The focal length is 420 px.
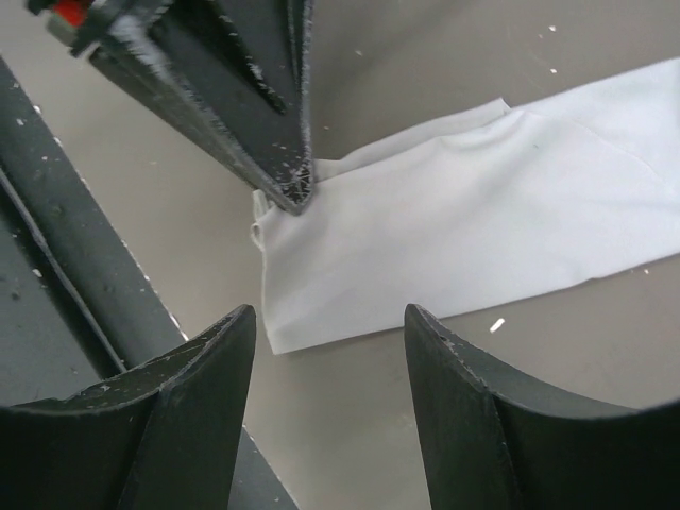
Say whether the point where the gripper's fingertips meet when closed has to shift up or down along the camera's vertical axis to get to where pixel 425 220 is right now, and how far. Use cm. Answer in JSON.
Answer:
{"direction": "up", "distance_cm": 3.8}

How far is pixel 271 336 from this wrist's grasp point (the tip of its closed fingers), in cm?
4.9

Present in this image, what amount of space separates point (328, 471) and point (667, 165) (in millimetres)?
207

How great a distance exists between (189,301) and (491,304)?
0.447 ft

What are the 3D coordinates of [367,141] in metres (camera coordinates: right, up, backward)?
(0.013, 0.055, -0.195)

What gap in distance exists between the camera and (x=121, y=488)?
0.060 m

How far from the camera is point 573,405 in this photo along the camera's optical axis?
6.8 centimetres

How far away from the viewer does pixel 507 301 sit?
0.186m

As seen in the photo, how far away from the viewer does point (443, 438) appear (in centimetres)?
9.7

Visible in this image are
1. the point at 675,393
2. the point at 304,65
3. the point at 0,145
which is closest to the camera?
the point at 304,65

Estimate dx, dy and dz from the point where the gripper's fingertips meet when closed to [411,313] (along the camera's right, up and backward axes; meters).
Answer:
(0.028, 0.002, 0.010)

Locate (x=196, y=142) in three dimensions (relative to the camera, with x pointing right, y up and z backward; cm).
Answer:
(-5.0, 4.0, -14.3)

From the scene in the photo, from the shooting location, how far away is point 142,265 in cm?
19.1

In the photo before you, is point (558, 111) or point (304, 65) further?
point (558, 111)

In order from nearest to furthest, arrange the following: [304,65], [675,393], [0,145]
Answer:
[304,65], [675,393], [0,145]

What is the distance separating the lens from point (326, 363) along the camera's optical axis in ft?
0.608

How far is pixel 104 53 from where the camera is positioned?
11.5 cm

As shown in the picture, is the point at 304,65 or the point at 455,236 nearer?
the point at 304,65

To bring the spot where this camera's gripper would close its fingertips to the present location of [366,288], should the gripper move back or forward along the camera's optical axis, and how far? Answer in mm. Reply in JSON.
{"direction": "forward", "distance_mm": 39}

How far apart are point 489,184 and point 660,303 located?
0.093m

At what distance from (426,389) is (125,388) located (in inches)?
2.95

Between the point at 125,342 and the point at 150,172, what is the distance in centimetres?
8.1

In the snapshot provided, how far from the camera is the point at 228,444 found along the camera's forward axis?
11.2cm

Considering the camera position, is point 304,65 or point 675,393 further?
point 675,393

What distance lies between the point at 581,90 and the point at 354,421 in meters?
0.185

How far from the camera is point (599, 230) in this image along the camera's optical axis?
7.40 inches

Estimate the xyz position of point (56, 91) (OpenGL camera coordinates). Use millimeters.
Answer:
(-138, 82, -201)
